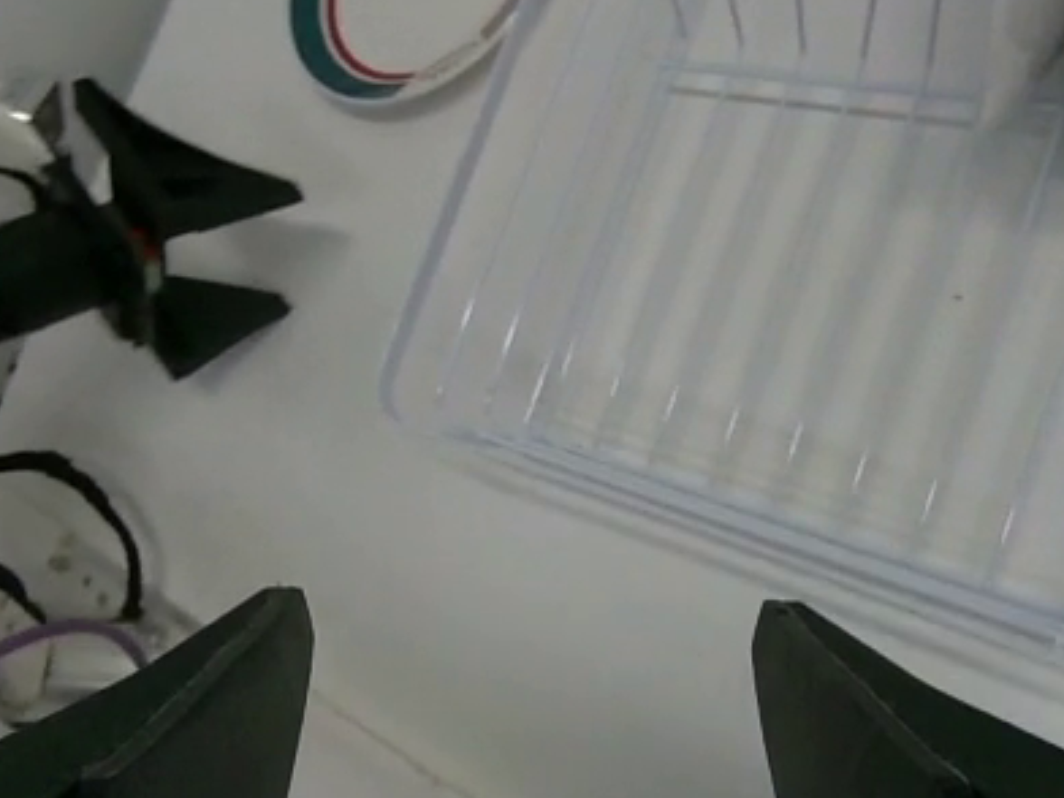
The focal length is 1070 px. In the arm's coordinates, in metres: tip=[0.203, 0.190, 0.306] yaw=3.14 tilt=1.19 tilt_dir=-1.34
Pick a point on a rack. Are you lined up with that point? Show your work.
Rack: pixel (948, 367)
Going straight down, the gripper lands at: (944, 709)
Offset right in the image: about 0.018 m
Offset up in the image: about 0.139 m
Image right, in the arm's axes = (cos(yaw), sin(yaw)) = (cos(3.14), sin(3.14)) = (-1.000, 0.002)
Image up, in the arm's axes = (-sin(yaw), cos(yaw)) = (-0.002, -1.000)
Move = offset right * image right + offset up * image up = 0.018 * (-1.000, 0.002) + 0.139 * (-0.002, -1.000) = (-0.018, -0.139) m
Goal = tip + move = (0.203, 0.190) + (-0.018, -0.139) = (0.185, 0.051) m
Distance to move = sqrt((-0.018)^2 + (-0.139)^2) = 0.140 m
Lined up (within 0.02 m)? 0.140 >= 0.02, so no
